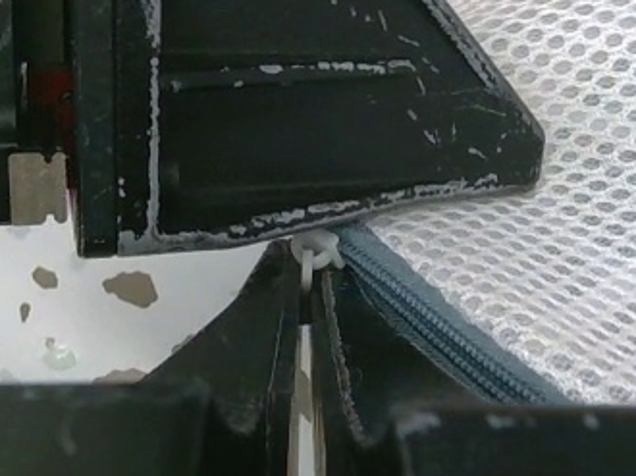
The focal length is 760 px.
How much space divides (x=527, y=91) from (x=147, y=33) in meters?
0.078

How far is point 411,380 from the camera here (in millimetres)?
83

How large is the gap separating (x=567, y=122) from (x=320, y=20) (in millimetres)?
52

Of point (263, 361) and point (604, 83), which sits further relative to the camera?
point (604, 83)

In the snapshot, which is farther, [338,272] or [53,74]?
[338,272]

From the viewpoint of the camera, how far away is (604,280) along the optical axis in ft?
0.417

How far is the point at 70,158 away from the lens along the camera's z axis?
0.331ft

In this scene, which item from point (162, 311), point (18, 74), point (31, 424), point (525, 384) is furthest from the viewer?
point (162, 311)

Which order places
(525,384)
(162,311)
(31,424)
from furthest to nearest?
(162,311), (525,384), (31,424)

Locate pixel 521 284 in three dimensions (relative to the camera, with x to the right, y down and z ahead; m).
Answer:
(0.035, 0.008, 0.131)

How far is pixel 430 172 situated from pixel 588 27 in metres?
0.044

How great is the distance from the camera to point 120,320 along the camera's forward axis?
240 millimetres

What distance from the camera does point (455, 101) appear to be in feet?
0.430

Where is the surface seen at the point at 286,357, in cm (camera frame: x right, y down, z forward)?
(-0.4, 1.4, 9.2)

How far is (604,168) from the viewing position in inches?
5.25

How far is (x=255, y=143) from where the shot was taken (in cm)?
11.8

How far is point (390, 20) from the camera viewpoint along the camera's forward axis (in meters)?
0.122

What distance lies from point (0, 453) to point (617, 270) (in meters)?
0.113

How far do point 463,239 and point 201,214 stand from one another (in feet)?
0.163

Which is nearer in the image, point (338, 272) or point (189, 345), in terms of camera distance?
point (189, 345)

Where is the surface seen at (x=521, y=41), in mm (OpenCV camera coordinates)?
(40, -39, 147)

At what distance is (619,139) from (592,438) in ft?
0.366

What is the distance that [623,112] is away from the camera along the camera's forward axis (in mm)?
135
